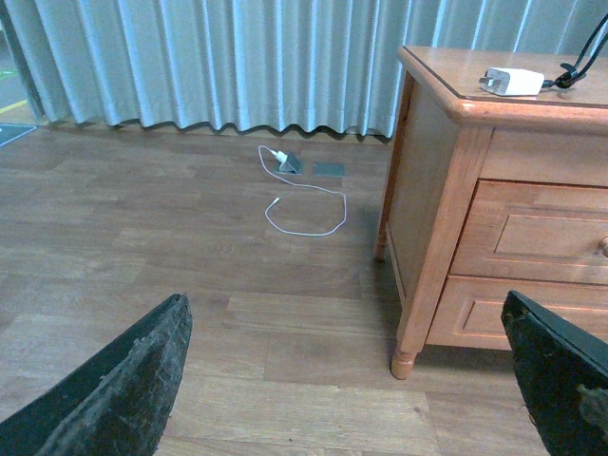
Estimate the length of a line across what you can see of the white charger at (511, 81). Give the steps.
Real span ≈ 2.6 cm
Opposite edges: (510, 95), (512, 68)
Apparent span = √((512 - 510)² + (95 - 68)²) = 27 px
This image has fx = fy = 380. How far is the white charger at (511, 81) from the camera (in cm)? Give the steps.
Distance = focal length × real span / apparent span = 380 × 2.6 / 27 = 36.6 cm
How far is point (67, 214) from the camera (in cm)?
112.2
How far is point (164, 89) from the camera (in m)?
1.651
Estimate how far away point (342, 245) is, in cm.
104.2
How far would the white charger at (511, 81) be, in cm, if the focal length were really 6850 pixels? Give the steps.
Distance = focal length × real span / apparent span = 6850 × 2.6 / 27 = 659.6 cm
